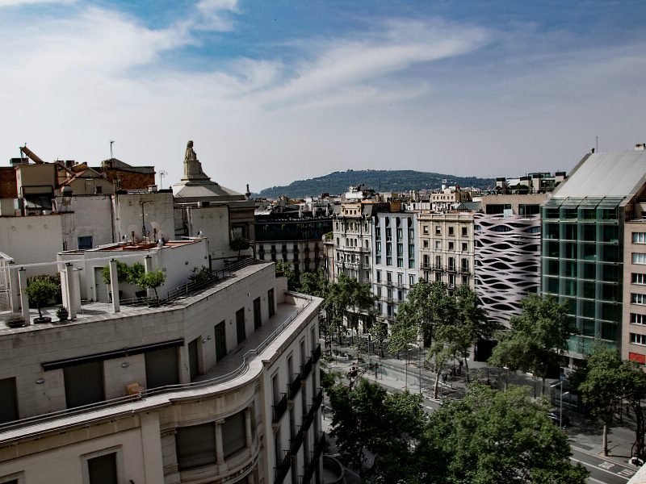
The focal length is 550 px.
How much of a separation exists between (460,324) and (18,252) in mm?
55518

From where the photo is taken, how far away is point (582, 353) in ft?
210

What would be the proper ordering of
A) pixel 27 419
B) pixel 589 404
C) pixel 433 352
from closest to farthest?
pixel 27 419 → pixel 589 404 → pixel 433 352

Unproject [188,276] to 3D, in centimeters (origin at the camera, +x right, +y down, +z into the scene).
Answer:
(-659, 168, 2708)

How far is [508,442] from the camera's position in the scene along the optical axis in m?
29.6

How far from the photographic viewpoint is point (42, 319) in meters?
19.7

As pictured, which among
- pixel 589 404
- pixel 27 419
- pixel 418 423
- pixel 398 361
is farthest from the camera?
pixel 398 361

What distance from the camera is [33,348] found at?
1814 centimetres

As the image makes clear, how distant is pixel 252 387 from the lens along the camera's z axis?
22.0m

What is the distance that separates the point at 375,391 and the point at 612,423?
3090cm

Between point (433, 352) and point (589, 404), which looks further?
point (433, 352)

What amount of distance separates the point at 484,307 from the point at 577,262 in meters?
15.2

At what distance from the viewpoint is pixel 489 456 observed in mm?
28312

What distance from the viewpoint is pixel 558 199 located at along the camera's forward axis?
67938mm

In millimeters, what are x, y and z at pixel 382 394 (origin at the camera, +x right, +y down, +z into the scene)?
(4118, 10560, 38344)

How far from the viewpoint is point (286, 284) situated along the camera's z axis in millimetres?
38938

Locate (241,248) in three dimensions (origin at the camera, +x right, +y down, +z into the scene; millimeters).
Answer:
(-5350, 453, 36438)

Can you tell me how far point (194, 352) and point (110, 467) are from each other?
5437mm

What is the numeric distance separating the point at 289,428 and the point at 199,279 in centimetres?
924

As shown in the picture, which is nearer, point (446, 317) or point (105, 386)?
point (105, 386)

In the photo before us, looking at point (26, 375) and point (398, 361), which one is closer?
point (26, 375)

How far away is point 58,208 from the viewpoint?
30484 millimetres

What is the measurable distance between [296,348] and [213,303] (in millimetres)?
8219
